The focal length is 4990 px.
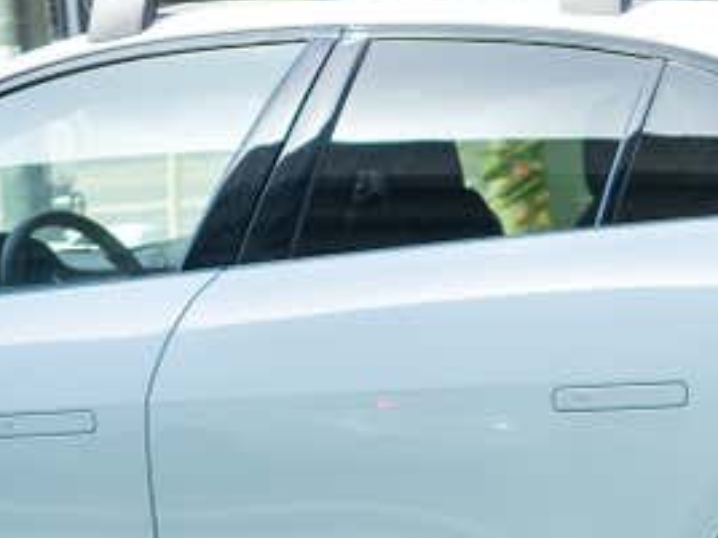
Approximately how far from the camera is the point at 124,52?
821cm

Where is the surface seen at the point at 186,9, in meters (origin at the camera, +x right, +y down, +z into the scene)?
(-0.29, -0.44, 8.43)

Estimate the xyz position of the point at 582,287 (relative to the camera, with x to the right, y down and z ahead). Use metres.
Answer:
(0.31, 0.03, 6.99)

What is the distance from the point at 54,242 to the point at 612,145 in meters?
1.45

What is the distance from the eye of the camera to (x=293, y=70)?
7914 mm

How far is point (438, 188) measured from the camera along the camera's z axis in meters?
7.53

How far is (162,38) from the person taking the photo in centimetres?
817

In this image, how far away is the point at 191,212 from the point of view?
796cm

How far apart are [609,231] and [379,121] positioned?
71cm

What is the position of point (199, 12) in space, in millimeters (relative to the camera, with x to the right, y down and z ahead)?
(-266, -429, 8329)

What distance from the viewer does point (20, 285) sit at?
27.1 feet

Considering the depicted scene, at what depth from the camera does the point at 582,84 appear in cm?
743

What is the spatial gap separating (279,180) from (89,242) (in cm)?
71

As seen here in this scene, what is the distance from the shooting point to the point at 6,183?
842cm

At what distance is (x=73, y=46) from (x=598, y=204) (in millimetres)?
1466

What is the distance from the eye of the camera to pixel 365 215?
758cm
